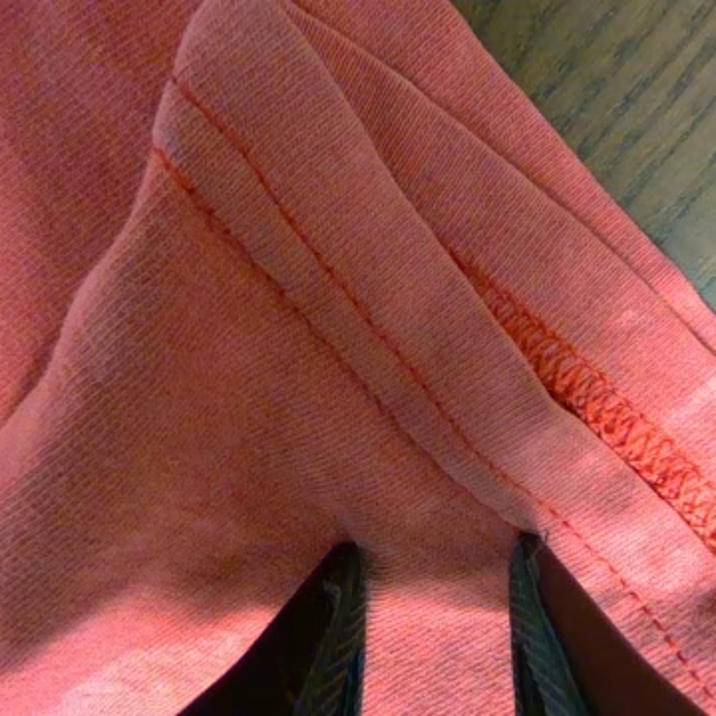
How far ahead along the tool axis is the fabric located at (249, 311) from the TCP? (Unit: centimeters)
0.9 cm
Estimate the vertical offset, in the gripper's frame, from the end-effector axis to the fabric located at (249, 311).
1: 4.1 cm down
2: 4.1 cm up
2
